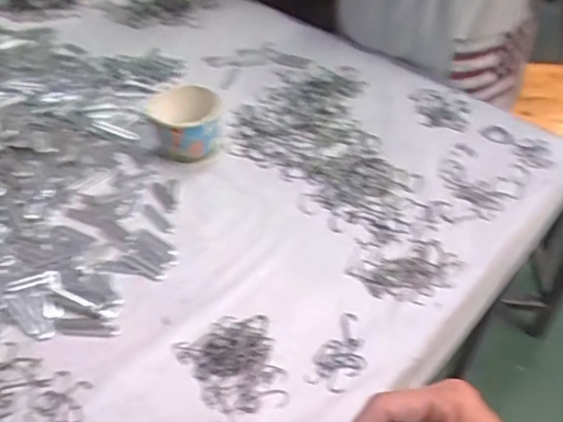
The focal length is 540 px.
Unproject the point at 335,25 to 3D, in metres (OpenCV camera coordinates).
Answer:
(0.099, -0.343, 1.005)

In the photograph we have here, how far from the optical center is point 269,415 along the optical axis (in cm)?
49.3

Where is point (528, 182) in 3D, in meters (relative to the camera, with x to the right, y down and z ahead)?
(0.326, -0.038, 0.718)

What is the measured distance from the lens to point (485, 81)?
0.947 m

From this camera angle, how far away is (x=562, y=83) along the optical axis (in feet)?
4.083

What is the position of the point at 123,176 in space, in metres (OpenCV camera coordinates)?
(-0.208, -0.045, 0.717)

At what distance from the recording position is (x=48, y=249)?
62.6 centimetres

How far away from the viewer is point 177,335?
544mm

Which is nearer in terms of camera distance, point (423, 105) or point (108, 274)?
point (108, 274)

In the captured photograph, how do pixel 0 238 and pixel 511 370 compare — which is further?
pixel 511 370

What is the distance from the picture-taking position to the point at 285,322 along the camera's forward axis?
1.831 feet

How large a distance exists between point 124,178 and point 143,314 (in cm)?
22.0

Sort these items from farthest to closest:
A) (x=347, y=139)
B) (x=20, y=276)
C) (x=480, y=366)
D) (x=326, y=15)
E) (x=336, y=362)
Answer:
(x=480, y=366) → (x=326, y=15) → (x=347, y=139) → (x=20, y=276) → (x=336, y=362)

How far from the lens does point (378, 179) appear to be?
0.709m

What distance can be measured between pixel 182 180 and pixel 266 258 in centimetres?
17.7

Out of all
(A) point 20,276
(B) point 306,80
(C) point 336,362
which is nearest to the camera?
(C) point 336,362

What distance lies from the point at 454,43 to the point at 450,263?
416 millimetres

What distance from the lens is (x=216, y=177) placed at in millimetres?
716

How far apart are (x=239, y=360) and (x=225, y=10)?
694mm

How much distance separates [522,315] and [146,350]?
1.210 metres

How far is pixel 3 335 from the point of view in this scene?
21.56 inches

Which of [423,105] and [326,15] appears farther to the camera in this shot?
[326,15]

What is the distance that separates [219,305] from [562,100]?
101.7 cm
